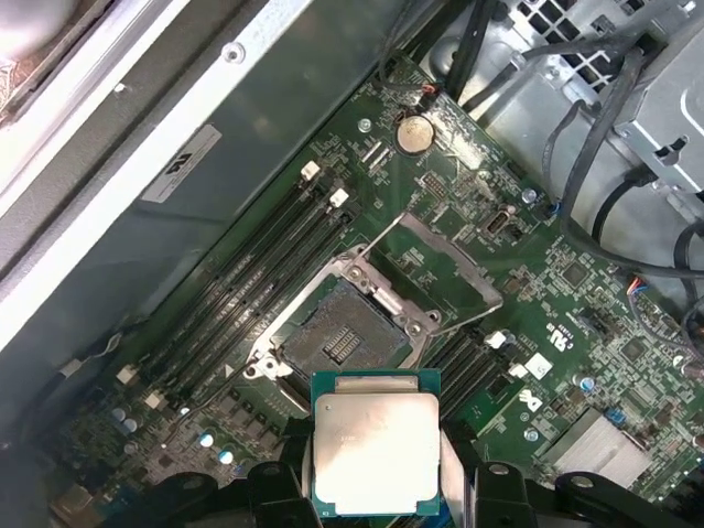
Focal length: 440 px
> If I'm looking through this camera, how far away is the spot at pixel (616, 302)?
26 centimetres.
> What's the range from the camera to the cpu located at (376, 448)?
14 centimetres.
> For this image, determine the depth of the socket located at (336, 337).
25 centimetres.
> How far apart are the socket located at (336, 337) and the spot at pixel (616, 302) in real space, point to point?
17 centimetres.
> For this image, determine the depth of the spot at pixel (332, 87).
21 centimetres.
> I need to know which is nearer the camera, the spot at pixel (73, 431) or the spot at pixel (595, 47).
The spot at pixel (595, 47).
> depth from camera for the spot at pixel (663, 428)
26 centimetres.
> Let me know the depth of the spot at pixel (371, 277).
24 centimetres.
